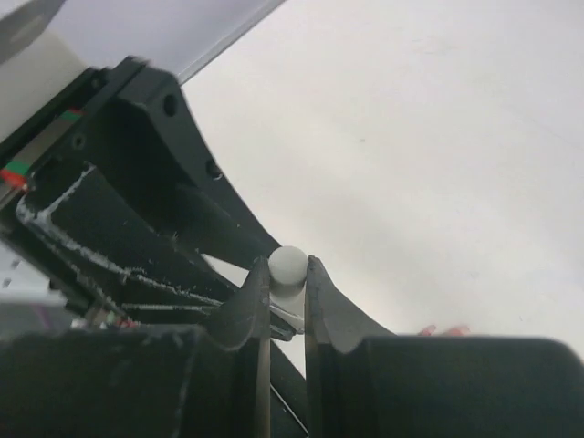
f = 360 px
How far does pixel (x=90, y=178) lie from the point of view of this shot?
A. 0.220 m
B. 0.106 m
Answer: B.
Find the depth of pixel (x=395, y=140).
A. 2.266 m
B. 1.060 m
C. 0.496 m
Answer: C.
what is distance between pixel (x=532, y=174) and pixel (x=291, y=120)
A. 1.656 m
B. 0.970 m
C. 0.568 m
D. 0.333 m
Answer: D.
